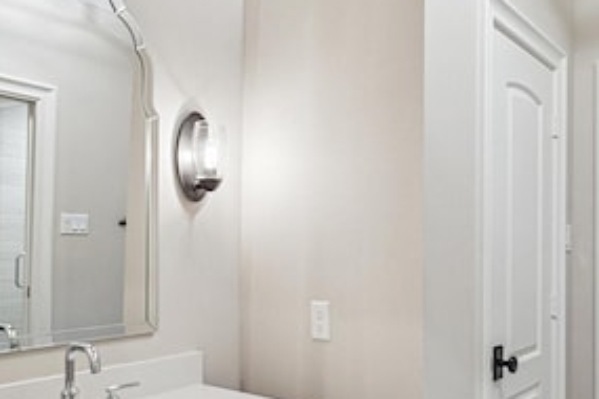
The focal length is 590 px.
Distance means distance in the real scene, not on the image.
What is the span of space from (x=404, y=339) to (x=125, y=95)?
1085 millimetres

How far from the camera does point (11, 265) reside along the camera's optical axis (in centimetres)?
157

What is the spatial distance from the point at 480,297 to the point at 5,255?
135cm

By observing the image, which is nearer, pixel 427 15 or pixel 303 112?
pixel 427 15

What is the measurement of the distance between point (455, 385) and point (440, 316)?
0.78ft

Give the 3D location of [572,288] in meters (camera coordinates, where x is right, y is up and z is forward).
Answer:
(1.25, -0.41, 2.54)

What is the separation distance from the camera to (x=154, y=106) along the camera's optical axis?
1.90 m

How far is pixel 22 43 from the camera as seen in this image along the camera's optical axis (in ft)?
5.38

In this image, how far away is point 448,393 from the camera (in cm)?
166

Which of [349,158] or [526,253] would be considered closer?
[349,158]

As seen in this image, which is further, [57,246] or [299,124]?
[299,124]

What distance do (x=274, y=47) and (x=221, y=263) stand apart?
0.76m

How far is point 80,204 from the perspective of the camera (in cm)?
173

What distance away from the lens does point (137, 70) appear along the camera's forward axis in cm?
187

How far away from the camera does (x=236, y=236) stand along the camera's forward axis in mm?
2100

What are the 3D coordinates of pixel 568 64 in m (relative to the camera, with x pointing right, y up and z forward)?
(1.22, 0.60, 2.58)

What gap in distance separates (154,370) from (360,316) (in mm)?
645

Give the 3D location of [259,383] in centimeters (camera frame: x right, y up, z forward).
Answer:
(-13, -63, 199)

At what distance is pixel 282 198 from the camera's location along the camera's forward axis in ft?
6.51

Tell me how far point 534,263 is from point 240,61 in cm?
135

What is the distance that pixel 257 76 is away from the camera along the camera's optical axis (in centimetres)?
213
